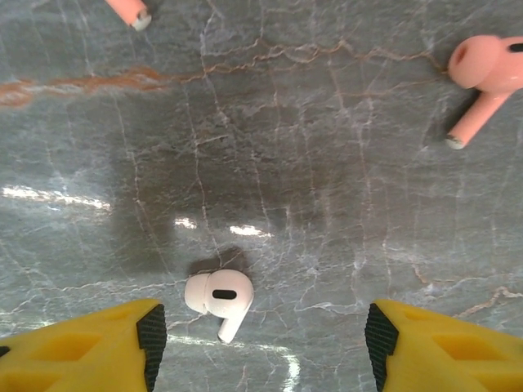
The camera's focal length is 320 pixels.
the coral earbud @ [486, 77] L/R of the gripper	right
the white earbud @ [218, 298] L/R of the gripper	left
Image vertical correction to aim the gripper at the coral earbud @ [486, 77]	up
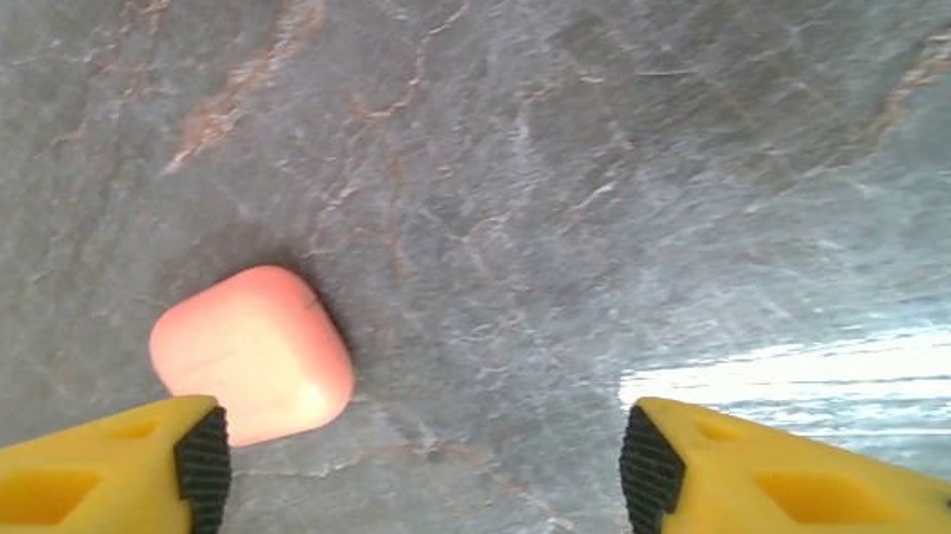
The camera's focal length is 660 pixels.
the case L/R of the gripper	left
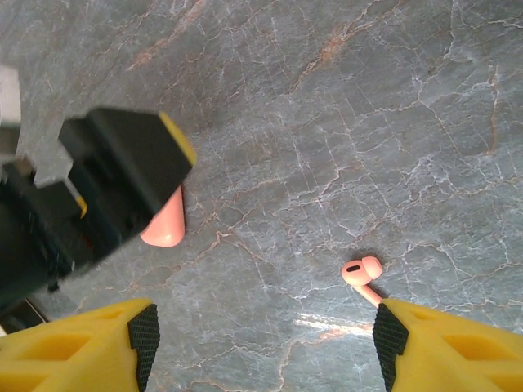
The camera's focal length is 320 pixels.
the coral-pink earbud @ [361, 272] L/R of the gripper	right
